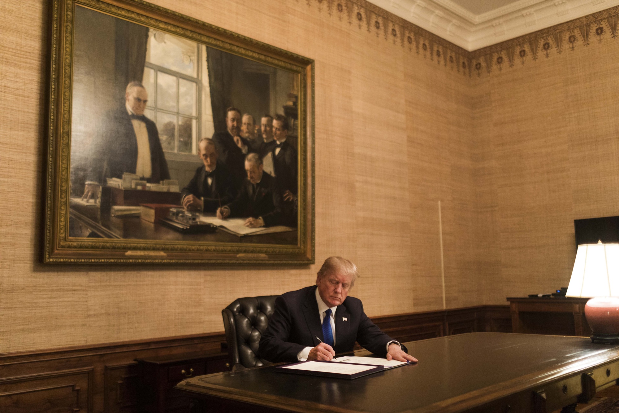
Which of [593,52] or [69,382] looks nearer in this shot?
[69,382]

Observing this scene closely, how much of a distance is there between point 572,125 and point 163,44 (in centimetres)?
486

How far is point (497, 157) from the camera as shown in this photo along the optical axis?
712cm

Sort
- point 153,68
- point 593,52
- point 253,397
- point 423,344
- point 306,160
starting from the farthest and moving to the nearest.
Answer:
point 593,52, point 306,160, point 153,68, point 423,344, point 253,397

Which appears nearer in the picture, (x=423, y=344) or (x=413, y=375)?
(x=413, y=375)

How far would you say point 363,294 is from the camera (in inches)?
216

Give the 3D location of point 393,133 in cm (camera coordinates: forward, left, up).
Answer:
(617, -96, 83)

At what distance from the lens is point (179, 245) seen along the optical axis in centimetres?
403

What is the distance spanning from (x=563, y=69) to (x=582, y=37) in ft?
1.33

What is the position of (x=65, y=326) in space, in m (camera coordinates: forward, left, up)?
(3.49, 1.57, -0.77)

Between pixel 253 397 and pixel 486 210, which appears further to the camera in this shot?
pixel 486 210

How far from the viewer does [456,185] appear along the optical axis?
6.96 meters

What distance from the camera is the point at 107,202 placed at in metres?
3.67

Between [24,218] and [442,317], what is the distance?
4.63 metres

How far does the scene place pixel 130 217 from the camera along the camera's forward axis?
3.78 m

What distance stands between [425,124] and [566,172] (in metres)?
1.78

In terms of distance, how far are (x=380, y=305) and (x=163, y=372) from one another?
8.95 ft

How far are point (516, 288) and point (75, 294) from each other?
5290 mm

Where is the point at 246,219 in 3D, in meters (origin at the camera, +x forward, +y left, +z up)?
(4.52, 0.53, -0.11)

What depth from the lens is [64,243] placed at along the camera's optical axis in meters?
3.44

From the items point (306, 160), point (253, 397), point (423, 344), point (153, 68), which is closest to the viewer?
point (253, 397)

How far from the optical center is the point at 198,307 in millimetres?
4188

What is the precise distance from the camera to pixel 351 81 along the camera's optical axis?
573 cm
